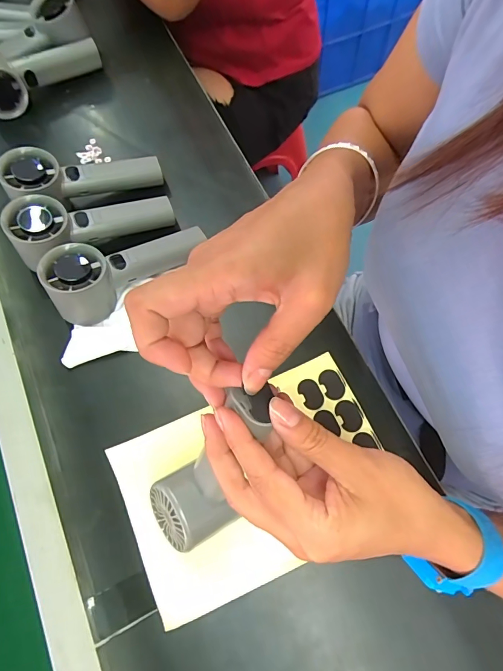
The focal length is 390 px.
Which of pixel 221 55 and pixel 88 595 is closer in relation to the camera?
pixel 88 595

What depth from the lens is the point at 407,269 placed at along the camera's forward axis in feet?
0.754

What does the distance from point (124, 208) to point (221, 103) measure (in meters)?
0.371

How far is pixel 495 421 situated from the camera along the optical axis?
0.666ft

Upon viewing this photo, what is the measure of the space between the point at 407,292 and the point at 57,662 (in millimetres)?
360

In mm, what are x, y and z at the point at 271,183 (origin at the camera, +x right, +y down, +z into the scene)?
(69, -522, 1360)

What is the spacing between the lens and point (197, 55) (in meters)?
0.627

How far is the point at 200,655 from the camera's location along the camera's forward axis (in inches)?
11.20

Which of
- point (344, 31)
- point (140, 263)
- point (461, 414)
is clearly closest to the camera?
point (461, 414)

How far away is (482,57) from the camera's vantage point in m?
0.187

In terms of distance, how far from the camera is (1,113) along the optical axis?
48.3 cm

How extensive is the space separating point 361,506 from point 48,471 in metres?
0.279

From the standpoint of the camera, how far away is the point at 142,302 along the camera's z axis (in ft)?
0.544

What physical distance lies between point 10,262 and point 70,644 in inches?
14.05

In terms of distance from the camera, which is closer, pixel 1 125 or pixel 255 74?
pixel 1 125

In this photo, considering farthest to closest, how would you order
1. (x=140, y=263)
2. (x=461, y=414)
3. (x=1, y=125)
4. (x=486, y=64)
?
(x=1, y=125) → (x=140, y=263) → (x=461, y=414) → (x=486, y=64)

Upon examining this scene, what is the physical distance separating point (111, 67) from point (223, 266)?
19.77 inches

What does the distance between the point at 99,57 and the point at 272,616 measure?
0.647 m

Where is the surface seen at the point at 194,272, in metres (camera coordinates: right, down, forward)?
(-0.025, -0.027, 0.170)

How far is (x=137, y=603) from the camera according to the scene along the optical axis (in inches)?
11.85

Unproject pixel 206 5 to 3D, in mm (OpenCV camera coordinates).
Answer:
(-63, -466, 570)

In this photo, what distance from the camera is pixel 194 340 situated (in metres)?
0.196
